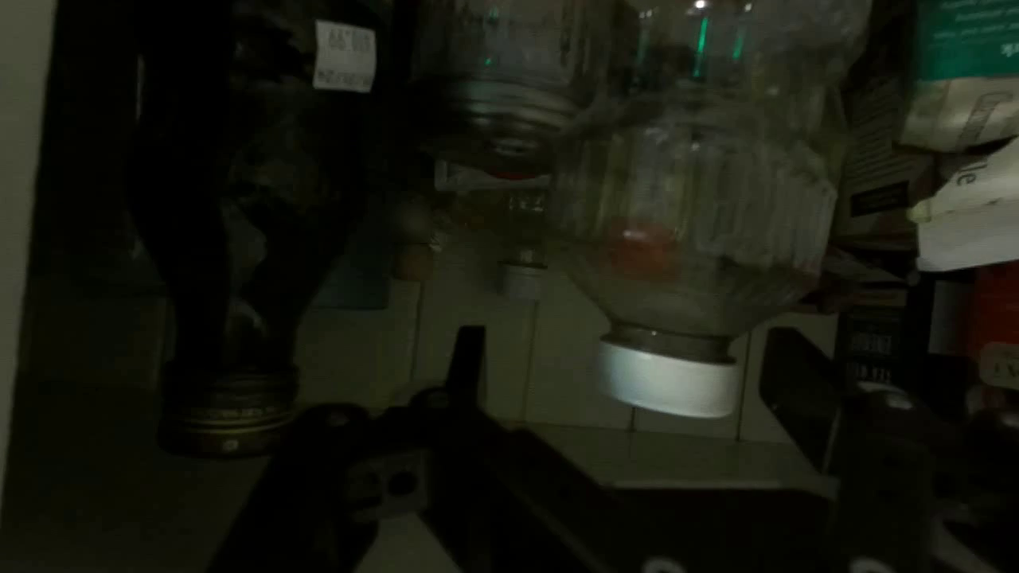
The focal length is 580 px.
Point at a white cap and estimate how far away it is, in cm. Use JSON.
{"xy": [677, 387], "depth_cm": 14.7}
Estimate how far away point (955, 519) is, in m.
0.12
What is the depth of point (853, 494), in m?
0.08
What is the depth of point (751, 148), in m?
0.14
